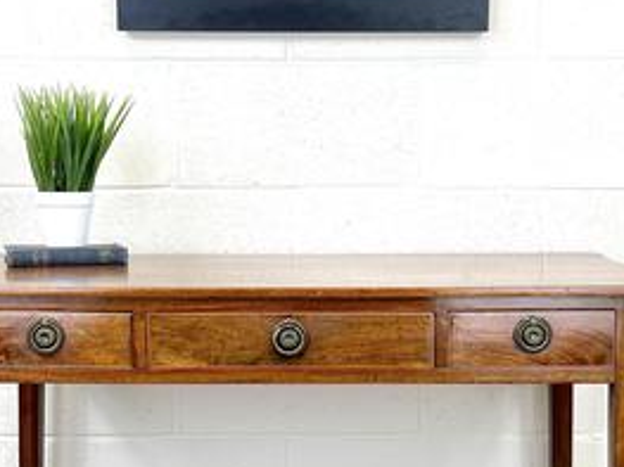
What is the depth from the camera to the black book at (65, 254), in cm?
201.4
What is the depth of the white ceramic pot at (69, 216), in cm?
203.3
